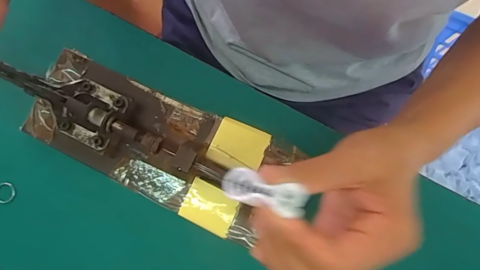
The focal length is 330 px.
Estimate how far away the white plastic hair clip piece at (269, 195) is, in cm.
19.1
